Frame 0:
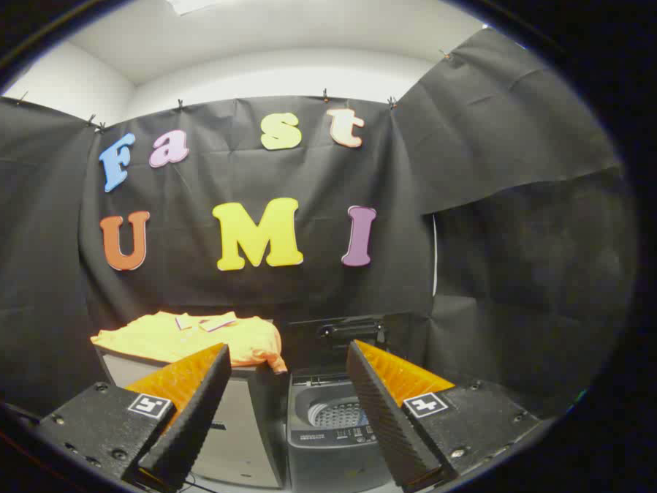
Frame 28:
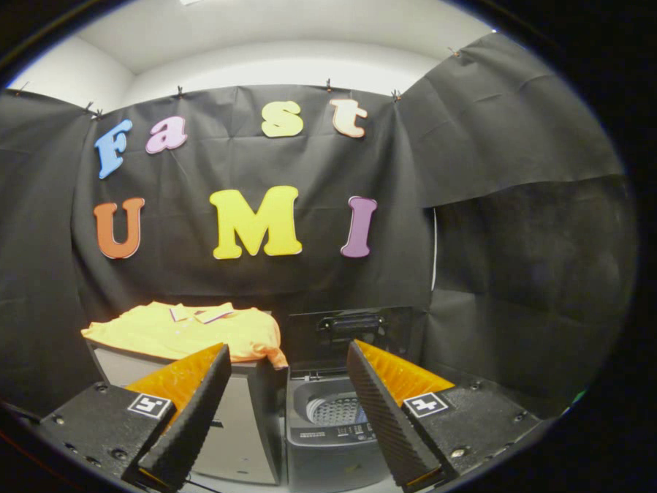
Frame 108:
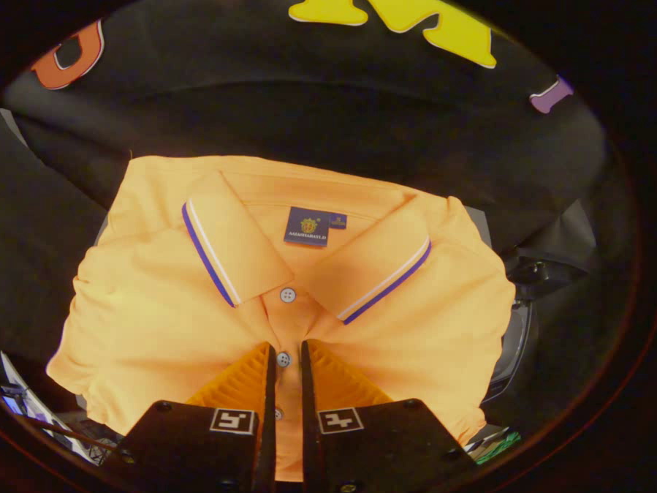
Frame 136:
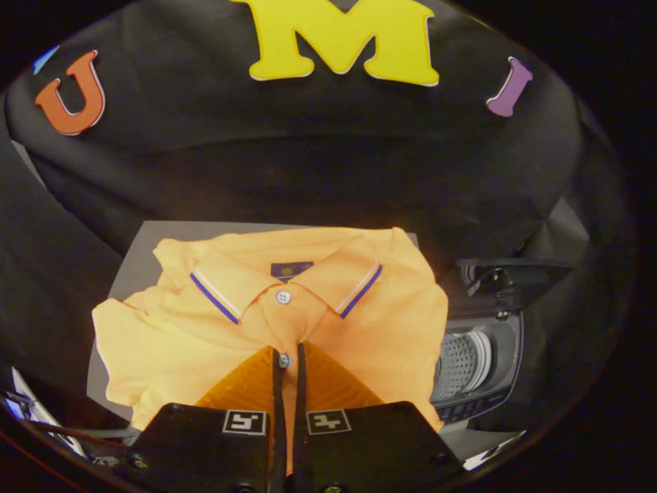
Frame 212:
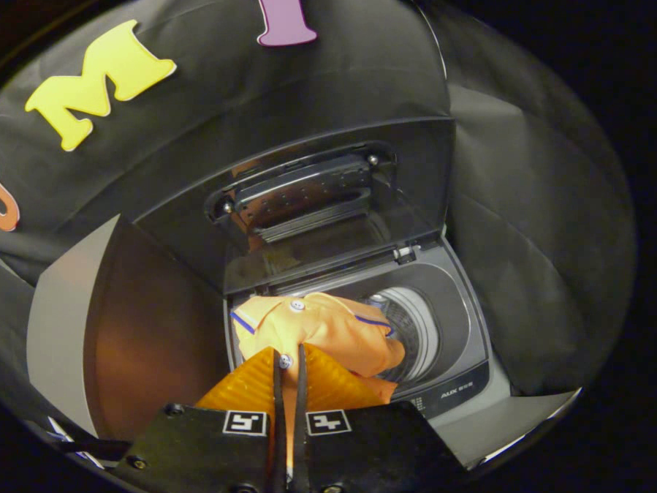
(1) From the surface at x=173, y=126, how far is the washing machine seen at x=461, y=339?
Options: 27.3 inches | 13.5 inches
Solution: 27.3 inches
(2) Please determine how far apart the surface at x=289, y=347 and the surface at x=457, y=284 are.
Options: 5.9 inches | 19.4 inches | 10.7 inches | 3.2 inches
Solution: 10.7 inches
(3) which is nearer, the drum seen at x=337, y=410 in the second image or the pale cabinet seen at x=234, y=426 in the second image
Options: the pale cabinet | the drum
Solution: the pale cabinet
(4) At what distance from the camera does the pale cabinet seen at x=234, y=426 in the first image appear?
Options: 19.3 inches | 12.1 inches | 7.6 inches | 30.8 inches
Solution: 12.1 inches
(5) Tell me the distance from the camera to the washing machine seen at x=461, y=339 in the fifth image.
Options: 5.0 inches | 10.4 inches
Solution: 10.4 inches
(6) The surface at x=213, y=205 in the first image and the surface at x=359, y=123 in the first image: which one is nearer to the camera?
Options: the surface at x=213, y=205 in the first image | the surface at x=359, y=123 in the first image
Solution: the surface at x=213, y=205 in the first image
